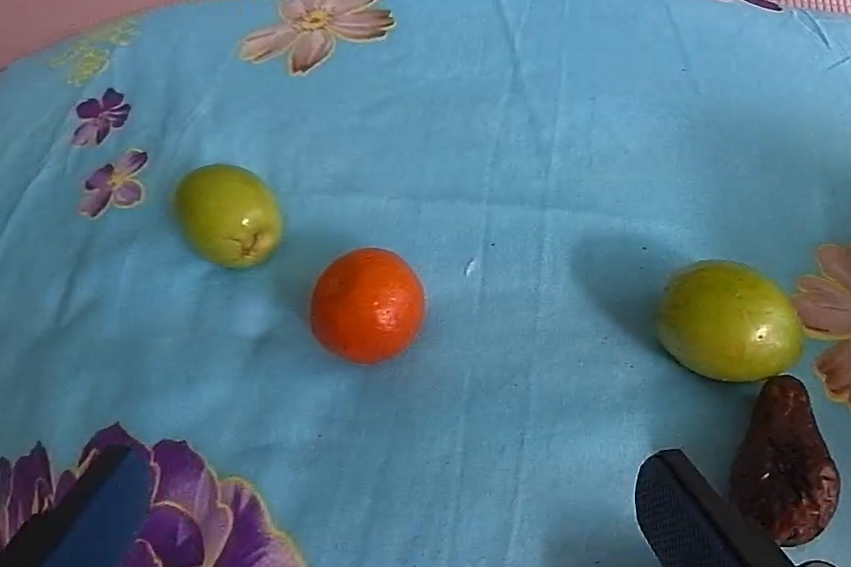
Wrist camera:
- estimated 3D distance, the wrinkled dark dried fruit @ (780, 475) to the blue floral cloth @ (473, 139): 17.7 centimeters.
- the whole orange @ (367, 304) distance from viewpoint: 18.5 centimeters.
- the whole orange @ (367, 304) span across: 3.8 centimeters.
